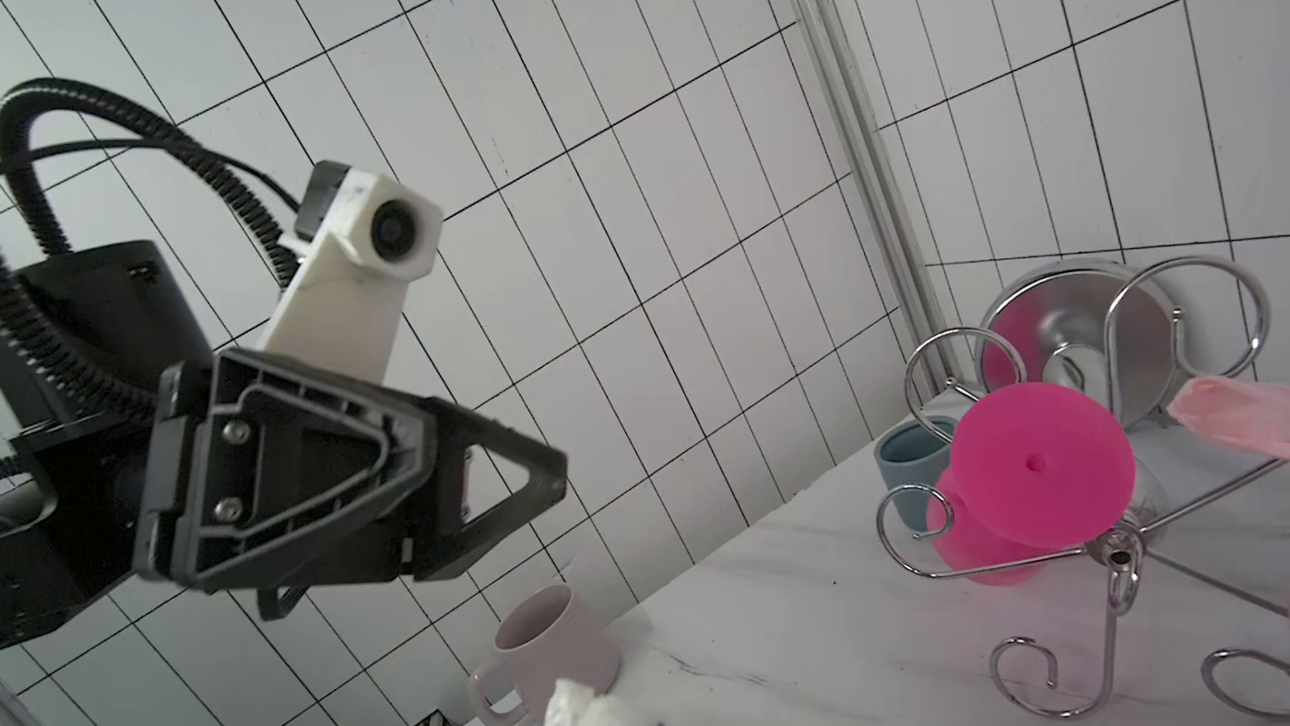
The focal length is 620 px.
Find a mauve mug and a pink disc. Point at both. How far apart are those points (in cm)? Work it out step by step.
Mauve mug: pixel (550, 640), depth ≈ 56.4 cm
Pink disc: pixel (1041, 468), depth ≈ 30.2 cm
Gap across the image ≈ 32.9 cm
Depth gap = 56.4 - 30.2 = 26.2 cm
Distance = sqrt(gap across the image^2 + depth gap^2) = sqrt(32.9^2 + 26.2^2) = 42.1 cm
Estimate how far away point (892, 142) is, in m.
0.708
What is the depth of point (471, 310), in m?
0.644
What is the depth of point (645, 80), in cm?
66.2
